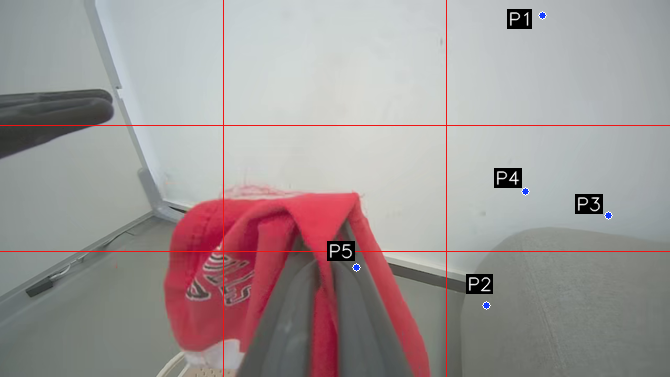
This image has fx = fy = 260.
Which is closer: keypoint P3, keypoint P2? keypoint P2
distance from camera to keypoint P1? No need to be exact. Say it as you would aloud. fifteen inches
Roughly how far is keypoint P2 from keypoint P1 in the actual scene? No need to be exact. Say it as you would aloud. nineteen inches
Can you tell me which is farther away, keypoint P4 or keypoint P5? keypoint P4
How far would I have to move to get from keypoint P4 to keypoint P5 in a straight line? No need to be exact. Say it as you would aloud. twenty-three inches
